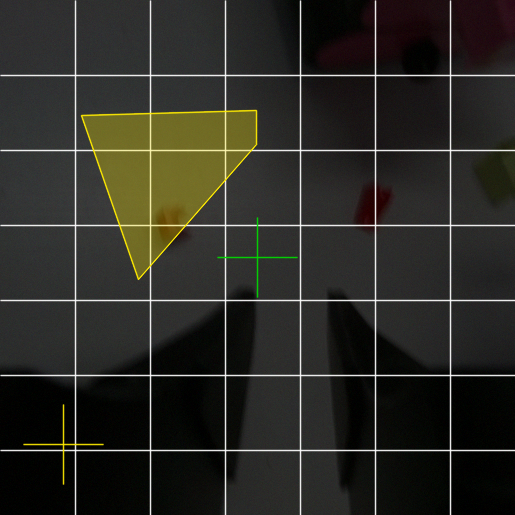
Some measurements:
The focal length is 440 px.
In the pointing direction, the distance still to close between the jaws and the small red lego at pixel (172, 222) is 0.10 m.
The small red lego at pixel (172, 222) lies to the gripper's left.
